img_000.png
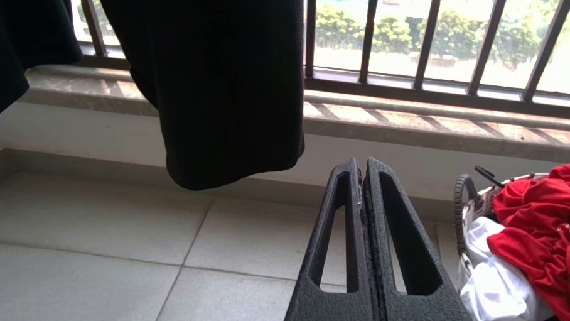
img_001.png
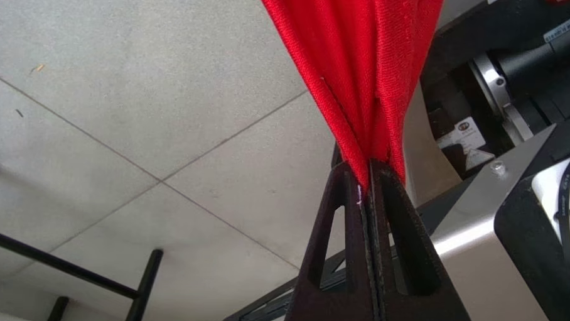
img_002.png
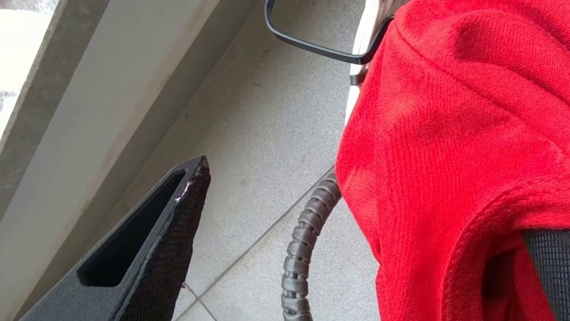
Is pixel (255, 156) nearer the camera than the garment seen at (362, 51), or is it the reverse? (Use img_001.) The garment seen at (362, 51).
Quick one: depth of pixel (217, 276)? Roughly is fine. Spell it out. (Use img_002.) Seven hundred thirty-six millimetres.
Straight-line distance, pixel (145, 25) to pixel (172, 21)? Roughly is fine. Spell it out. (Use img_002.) Thirty-eight millimetres.
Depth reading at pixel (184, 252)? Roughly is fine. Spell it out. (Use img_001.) One thousand forty-seven millimetres.
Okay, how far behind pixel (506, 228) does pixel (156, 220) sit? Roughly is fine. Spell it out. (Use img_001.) Seven hundred nine millimetres.
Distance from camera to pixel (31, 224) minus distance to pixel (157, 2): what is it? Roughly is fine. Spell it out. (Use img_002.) One hundred eighty-nine millimetres.
